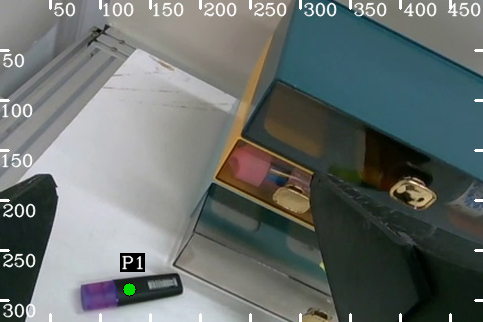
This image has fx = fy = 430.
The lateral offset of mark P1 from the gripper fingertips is 6.1 cm left.
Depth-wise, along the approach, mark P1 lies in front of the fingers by 7.1 cm.
